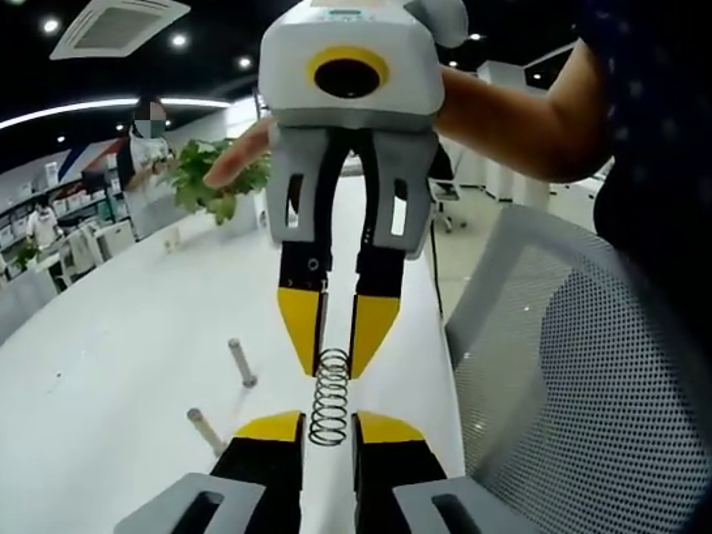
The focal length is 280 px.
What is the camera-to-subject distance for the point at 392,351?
292 mm

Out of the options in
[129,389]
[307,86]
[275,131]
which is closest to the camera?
[307,86]

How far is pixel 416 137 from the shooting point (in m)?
0.123

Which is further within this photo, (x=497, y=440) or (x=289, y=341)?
(x=289, y=341)

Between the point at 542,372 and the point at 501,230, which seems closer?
the point at 542,372

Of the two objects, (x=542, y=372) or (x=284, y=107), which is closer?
(x=284, y=107)

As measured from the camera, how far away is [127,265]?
0.689 metres

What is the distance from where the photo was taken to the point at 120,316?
0.399m

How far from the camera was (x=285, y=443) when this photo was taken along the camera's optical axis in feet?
0.244

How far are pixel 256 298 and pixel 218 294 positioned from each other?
0.285ft

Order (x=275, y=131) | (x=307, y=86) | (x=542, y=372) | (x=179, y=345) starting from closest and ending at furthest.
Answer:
(x=307, y=86) < (x=275, y=131) < (x=542, y=372) < (x=179, y=345)

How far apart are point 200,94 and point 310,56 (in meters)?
5.427

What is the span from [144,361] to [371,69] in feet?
1.349

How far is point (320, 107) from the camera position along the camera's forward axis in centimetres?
10.1

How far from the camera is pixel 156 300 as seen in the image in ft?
1.467

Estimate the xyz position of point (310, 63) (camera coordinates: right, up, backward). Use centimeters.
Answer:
(-1.4, 7.0, -7.5)

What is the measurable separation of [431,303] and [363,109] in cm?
31.0

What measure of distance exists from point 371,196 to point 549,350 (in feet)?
0.616

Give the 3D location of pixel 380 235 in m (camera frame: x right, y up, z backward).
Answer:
(0.011, 0.014, -0.126)

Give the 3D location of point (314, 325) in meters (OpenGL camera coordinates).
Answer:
(-0.020, -0.028, -0.127)

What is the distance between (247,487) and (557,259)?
10.25 inches

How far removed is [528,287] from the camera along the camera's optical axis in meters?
0.224

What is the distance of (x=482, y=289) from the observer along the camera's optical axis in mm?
285
